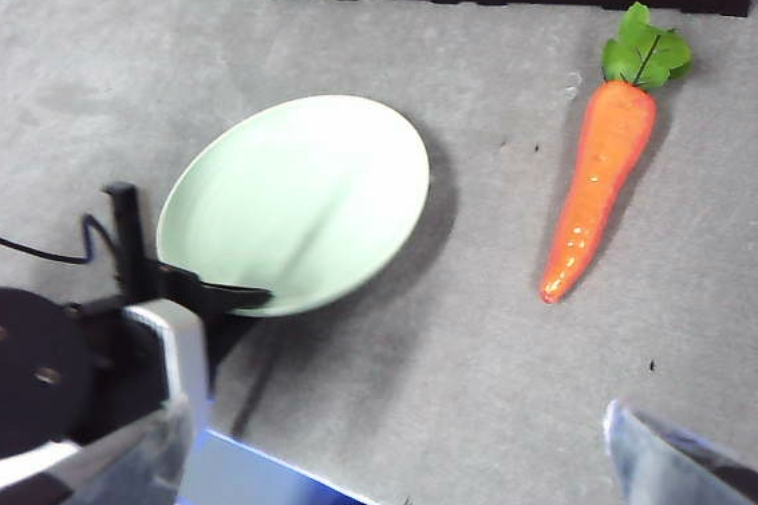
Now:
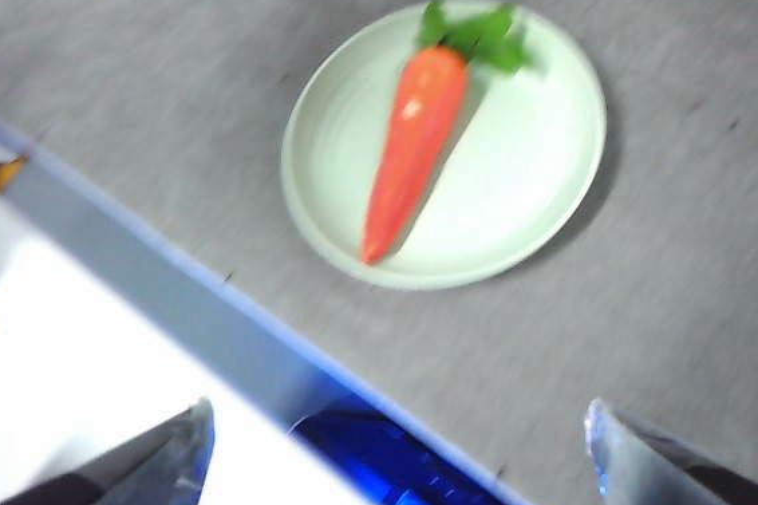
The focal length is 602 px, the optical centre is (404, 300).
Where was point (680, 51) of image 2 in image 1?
[483, 100]
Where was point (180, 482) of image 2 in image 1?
on the gripper
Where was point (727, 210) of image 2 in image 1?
[547, 219]
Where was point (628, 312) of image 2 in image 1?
[487, 326]
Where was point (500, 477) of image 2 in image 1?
[409, 502]
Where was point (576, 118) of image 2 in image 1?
[408, 176]
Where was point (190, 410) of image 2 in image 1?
on the gripper
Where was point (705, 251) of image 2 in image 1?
[536, 257]
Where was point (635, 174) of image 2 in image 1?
[468, 209]
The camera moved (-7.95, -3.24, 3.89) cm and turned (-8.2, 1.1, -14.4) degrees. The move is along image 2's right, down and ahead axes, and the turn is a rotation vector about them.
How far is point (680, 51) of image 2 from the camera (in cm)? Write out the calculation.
Match in image 1: (483, 100)
Lens distortion: small
Without the rotation = (483, 100) rotated by (8.2, -1.1, 14.4) degrees = (537, 27)
Disparity in x = 537 - 680 = -143 px
Pixels from centre = 537 - 404 = 133 px
Depth = (focal length · move right - pixels from centre · move ahead) / disparity = (602 · (-7.95) - 133 · 3.89) / (-143) = (-4785.9 - 517.37) / (-143) = -5303.27 / (-143) = 37.1 cm
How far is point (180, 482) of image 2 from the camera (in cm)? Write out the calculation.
Match in image 1: it moves with the camera, so can't triangulate
Estimated depth ≈ 11.3 cm
